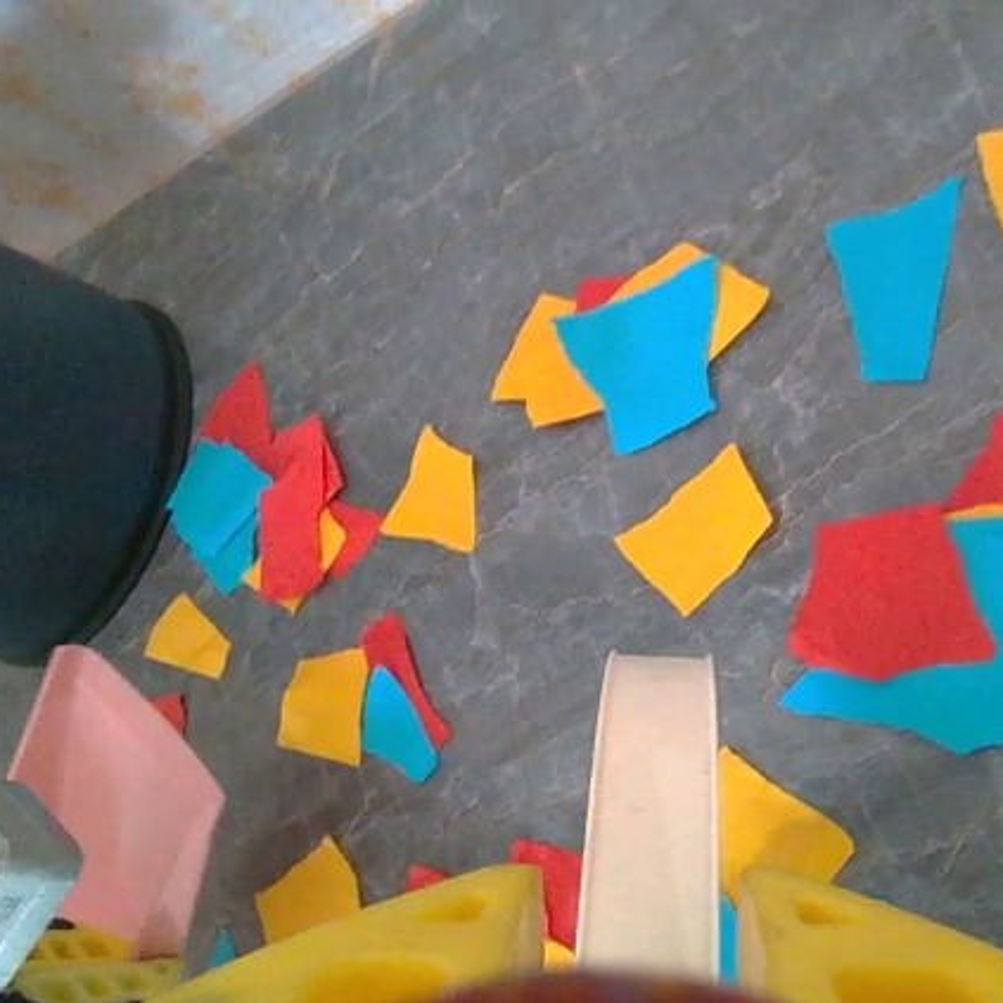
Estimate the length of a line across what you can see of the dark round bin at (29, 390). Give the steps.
Real size ≈ 21.7 cm
Opposite edges: (32, 262), (32, 660)
Apparent size = 660 − 262 = 398 px
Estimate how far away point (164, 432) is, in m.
0.502
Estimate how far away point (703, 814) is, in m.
0.154
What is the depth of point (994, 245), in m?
0.302
